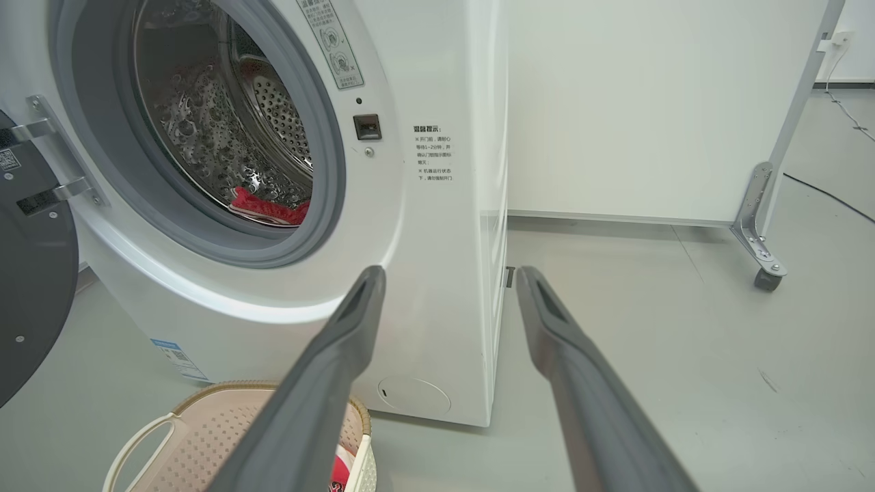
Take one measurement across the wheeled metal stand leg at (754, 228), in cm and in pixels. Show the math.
True size ≈ 23.3 cm
Edge pixels: (749, 184), (763, 289)
Size in pixels = sqrt((763 - 749)^2 + (289 - 184)^2) = 106 px
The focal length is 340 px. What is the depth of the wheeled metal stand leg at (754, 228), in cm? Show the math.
Distance = focal length * true size / size in pixels = 340 * 23.3 / 106 = 74.7 cm
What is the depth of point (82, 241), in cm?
42.6
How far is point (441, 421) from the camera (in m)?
0.513
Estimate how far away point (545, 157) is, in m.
0.799
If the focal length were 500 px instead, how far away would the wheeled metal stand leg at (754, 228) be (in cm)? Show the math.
Distance = focal length * true size / size in pixels = 500 * 23.3 / 106 = 109.9 cm
